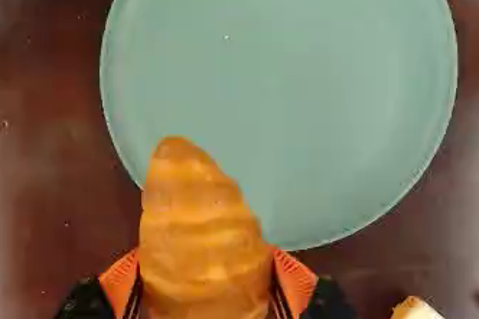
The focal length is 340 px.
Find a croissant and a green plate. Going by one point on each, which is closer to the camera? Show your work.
Croissant: at (202, 250), depth ≈ 14.7 cm
Green plate: at (280, 32), depth ≈ 24.9 cm
Depths: 14.7 < 24.9
Closer: croissant
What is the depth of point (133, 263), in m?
0.17
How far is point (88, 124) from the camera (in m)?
0.27
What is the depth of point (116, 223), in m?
0.28
